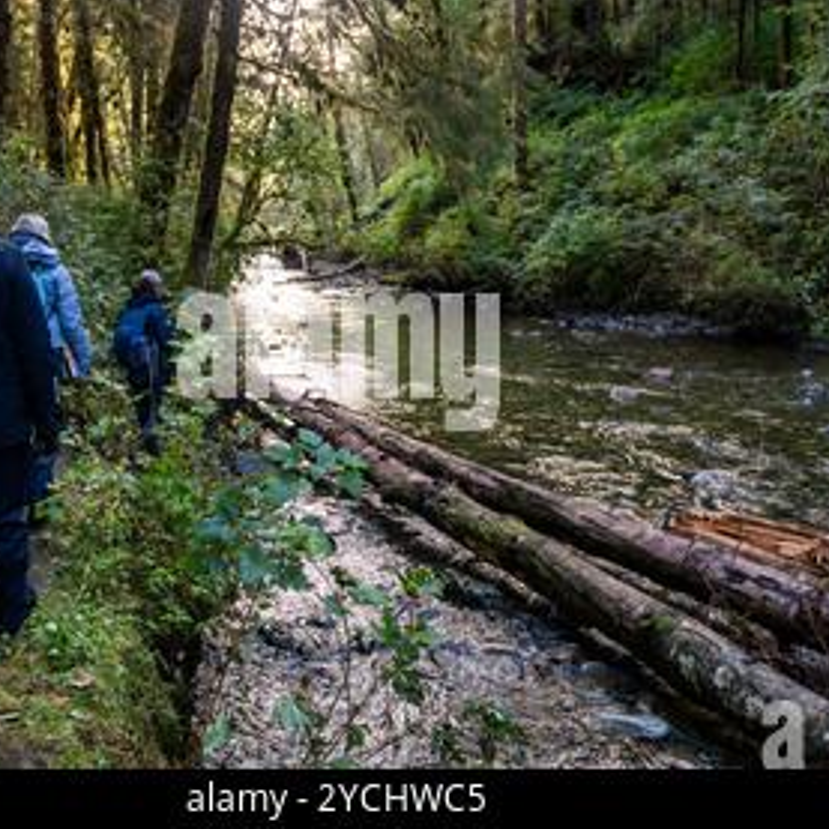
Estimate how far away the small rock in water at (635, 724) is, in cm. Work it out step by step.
Edge pixels: (599, 720), (671, 730)
True size ≈ 38.7 cm
Apparent size = √((671 - 599)² + (730 - 720)²) = 73 px
Focal length ≈ 1000 px
Distance = focal length · true size / apparent size = 1000 · 38.7 / 73 = 530.1 cm
